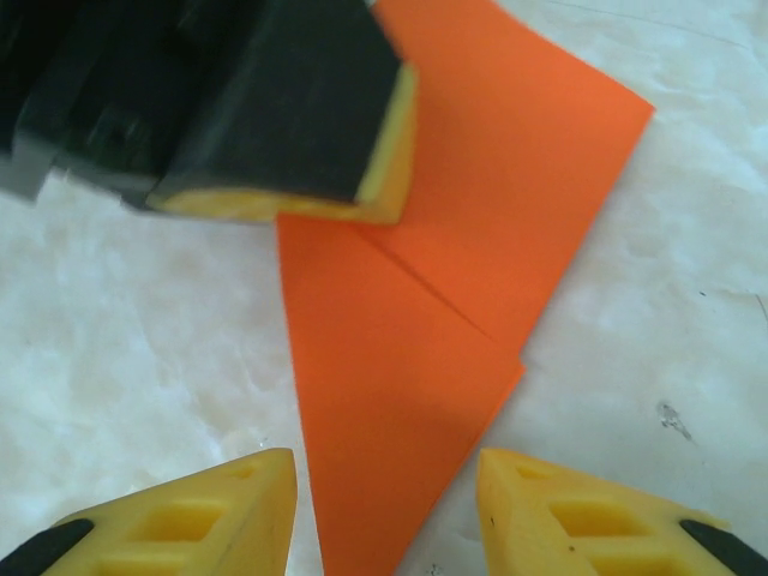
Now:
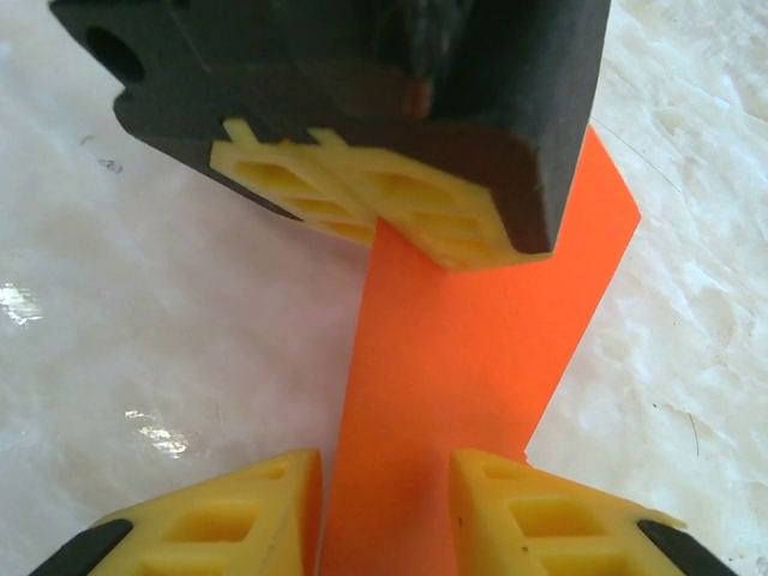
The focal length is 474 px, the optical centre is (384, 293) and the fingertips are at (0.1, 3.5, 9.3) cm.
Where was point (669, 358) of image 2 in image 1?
[724, 240]
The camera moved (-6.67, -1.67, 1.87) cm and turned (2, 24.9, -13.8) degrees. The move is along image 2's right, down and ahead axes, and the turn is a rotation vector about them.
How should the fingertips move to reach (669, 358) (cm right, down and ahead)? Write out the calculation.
Match in image 1: (724, 240)
Lens distortion: small
Without the rotation = (724, 240) rotated by (-2, -24.9, 13.8) degrees = (476, 310)
Shift in x = 476 - 669 = -193 px
Pixels from centre = 476 - 384 = 92 px
Depth = (focal length · move right - pixels from centre · move ahead) / shift = (474 · (-6.67) - 92 · 1.87) / (-193) = (-3161.58 - 172.04) / (-193) = -3333.62 / (-193) = 17.3 cm
Right of the camera = (x - centre x) · depth / focal length = (669 - 384) · 17.3 / 474 = 10.4 cm
Down from the camera = (y - centre y) · depth / focal length = (358 - 293) · 17.3 / 474 = 2.4 cm
From the fingertips = (right, down, depth) - fingertips = (10.4, 2.4, 17.3) - (0.1, 3.5, 9.3) = (10.3, -1.1, 8.0) cm
Is that point where the fingertips would close? no
